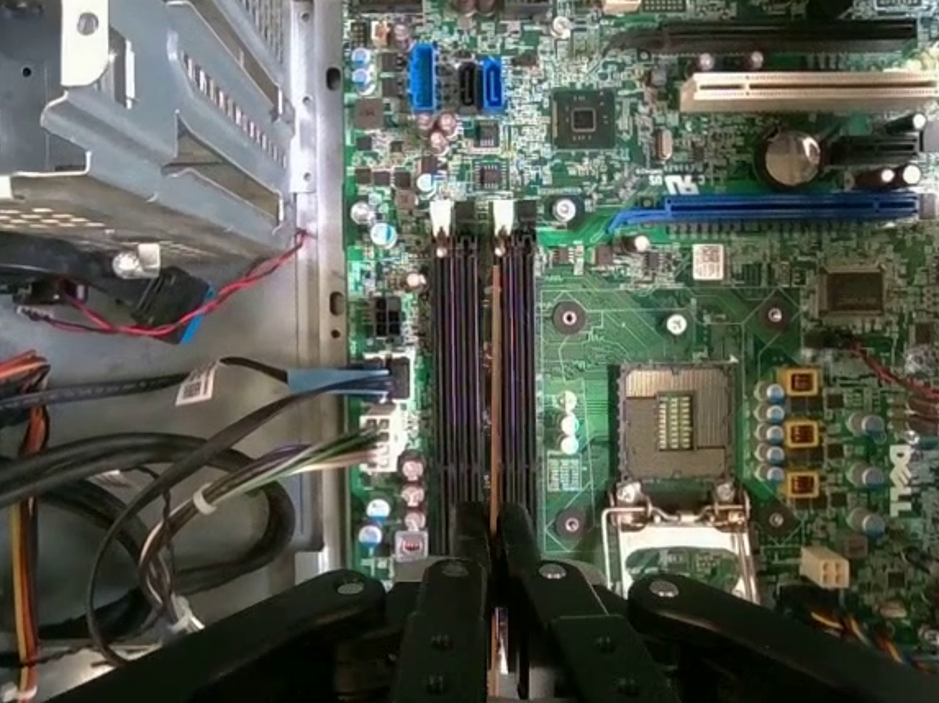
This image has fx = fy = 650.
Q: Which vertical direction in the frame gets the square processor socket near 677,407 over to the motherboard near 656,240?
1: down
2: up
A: 2
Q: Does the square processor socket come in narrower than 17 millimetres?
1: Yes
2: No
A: 2
